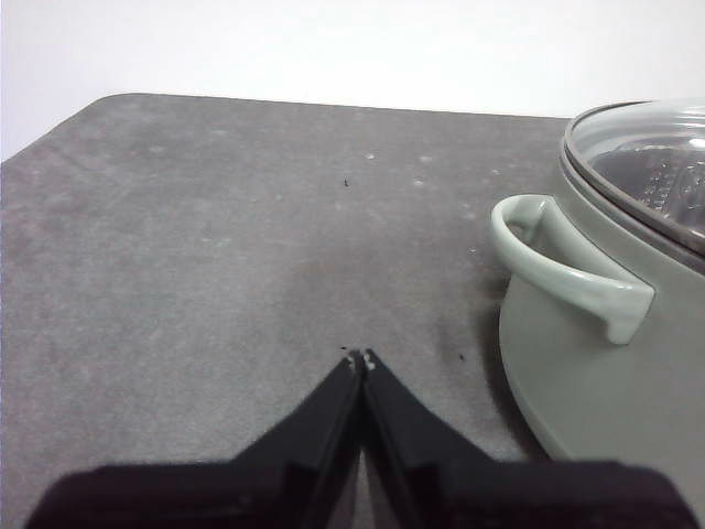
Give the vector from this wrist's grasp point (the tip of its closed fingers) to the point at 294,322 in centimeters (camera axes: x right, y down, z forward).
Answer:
(-4.3, 1.1, 19.5)

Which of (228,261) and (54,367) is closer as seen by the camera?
(54,367)

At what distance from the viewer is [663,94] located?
782mm

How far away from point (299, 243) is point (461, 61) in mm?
470

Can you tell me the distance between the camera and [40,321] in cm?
31.0

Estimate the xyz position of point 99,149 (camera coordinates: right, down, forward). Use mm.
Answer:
(-282, -126, 544)

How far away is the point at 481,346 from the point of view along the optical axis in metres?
0.322

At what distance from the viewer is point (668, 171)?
29.4 centimetres

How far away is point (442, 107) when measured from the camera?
772mm

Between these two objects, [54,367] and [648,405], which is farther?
[54,367]

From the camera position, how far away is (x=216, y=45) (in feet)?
2.299

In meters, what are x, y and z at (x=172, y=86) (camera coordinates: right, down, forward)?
(-0.273, -0.260, 0.730)

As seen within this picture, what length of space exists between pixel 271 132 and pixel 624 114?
0.441 metres

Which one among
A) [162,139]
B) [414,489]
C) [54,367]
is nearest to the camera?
[414,489]

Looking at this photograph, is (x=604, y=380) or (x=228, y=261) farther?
(x=228, y=261)

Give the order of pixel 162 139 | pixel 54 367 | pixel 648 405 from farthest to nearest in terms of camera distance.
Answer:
1. pixel 162 139
2. pixel 54 367
3. pixel 648 405

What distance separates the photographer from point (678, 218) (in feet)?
0.990

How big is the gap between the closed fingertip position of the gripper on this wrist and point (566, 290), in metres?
0.085

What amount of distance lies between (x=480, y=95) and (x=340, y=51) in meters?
0.222

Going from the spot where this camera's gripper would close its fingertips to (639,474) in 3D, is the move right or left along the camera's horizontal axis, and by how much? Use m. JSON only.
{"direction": "right", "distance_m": 0.031}

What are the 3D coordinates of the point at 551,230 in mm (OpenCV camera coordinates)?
(81, -15, 213)

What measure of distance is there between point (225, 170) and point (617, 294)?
435 mm

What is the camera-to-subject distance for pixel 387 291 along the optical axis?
36.4 centimetres

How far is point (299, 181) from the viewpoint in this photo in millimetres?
513

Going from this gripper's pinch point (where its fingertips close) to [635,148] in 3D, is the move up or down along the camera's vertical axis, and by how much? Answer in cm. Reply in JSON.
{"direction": "up", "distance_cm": 9.3}

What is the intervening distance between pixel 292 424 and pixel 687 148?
0.989 ft

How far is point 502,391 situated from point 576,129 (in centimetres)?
15.0
